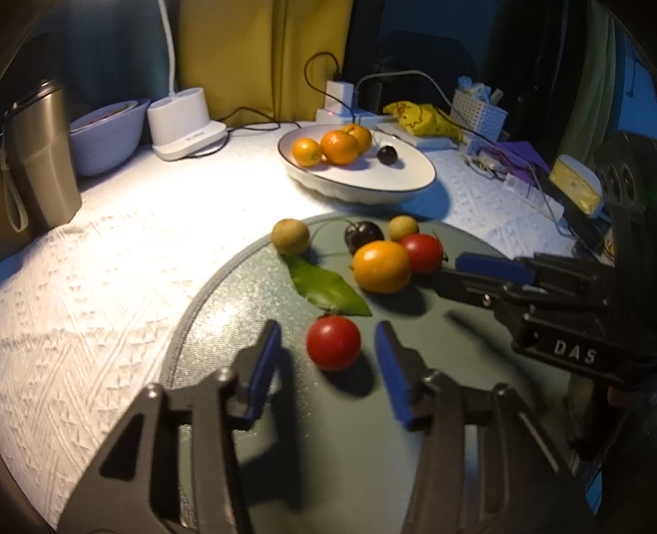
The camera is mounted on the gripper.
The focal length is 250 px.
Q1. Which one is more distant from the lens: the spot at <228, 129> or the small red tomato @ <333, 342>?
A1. The spot at <228, 129>

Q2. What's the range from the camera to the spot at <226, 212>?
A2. 20.3 centimeters

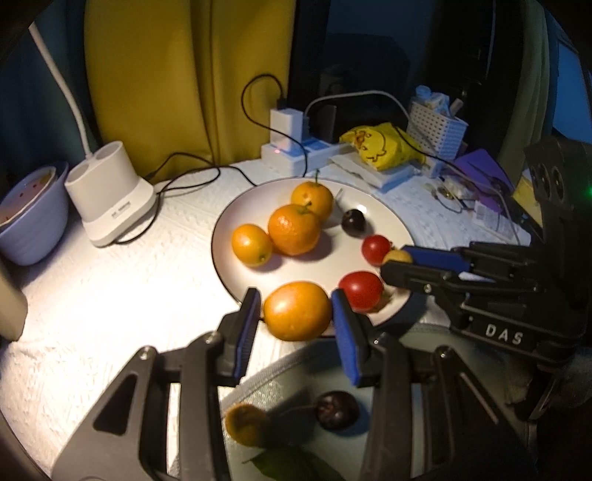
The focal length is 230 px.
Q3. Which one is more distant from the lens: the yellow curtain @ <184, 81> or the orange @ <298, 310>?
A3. The yellow curtain

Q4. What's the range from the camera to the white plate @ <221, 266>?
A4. 16.1 centimeters

